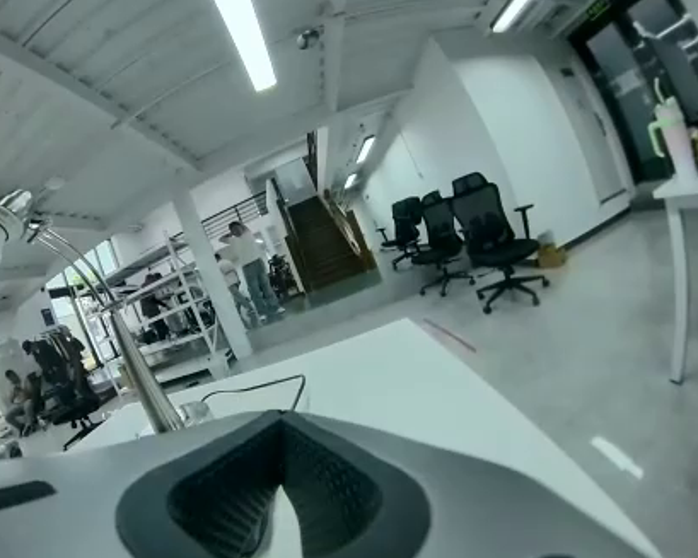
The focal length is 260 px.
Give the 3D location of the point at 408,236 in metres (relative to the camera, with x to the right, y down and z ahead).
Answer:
(0.988, -0.694, 4.299)

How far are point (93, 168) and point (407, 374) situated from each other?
11.353 feet

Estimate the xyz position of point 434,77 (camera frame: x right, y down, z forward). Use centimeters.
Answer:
(116.6, -243.1, 276.6)

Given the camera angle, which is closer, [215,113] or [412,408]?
[412,408]

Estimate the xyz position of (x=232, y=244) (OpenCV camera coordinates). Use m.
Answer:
(-1.836, -0.568, 3.811)

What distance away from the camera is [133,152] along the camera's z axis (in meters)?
2.065

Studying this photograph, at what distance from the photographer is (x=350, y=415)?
0.295 m

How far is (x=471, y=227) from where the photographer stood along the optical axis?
2343 mm

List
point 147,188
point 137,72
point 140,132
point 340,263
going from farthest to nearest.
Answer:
point 340,263 → point 147,188 → point 140,132 → point 137,72

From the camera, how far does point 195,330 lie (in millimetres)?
2969

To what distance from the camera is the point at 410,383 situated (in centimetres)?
32.4

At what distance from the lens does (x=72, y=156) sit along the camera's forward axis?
1468 mm

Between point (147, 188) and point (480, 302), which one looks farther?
point (147, 188)

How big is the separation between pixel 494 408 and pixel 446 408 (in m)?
0.049

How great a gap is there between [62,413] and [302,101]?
4.612m

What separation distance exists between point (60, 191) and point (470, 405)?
386.4 centimetres

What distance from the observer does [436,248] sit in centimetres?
326.3

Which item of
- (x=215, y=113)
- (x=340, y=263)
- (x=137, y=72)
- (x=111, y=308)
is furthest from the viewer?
(x=340, y=263)

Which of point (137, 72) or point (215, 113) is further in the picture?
point (215, 113)

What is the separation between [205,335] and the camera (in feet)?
8.925

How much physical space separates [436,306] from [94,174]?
4.144m

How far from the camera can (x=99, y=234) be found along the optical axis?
109.48 inches

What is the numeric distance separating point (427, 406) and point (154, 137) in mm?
3074
